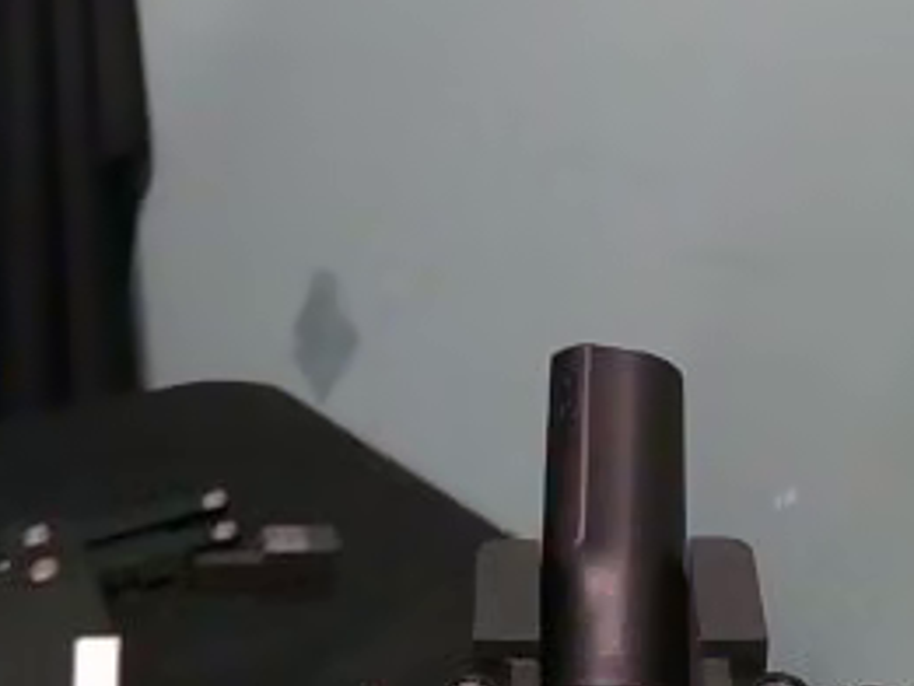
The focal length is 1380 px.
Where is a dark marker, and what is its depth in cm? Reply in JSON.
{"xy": [618, 617], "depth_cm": 15.3}
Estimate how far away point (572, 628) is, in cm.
15.4
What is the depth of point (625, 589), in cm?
15.5
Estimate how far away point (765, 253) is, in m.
0.50
